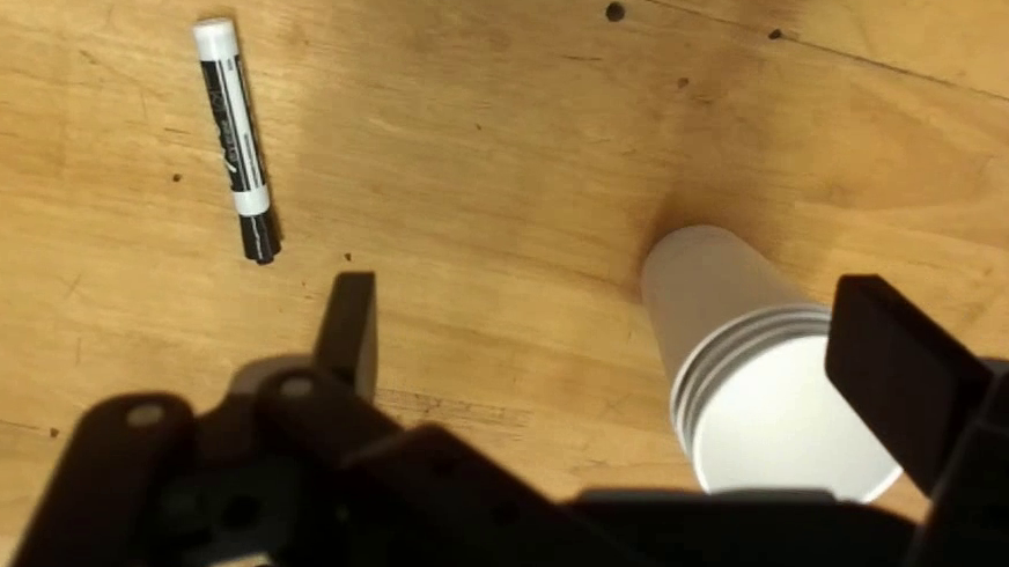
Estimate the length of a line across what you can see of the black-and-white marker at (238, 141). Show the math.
Real size: about 12.1 cm
Endpoints: (212, 18), (265, 264)
Size in pixels = sqrt((265 - 212)^2 + (264 - 18)^2) = 252 px
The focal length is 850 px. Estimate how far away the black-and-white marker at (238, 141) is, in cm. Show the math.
Depth = focal length * real size / size in pixels = 850 * 12.1 / 252 = 40.8 cm
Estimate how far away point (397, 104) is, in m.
0.406
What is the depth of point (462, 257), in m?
0.436
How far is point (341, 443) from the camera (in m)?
0.102
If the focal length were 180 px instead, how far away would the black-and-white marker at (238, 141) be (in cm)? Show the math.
Depth = focal length * real size / size in pixels = 180 * 12.1 / 252 = 8.6 cm
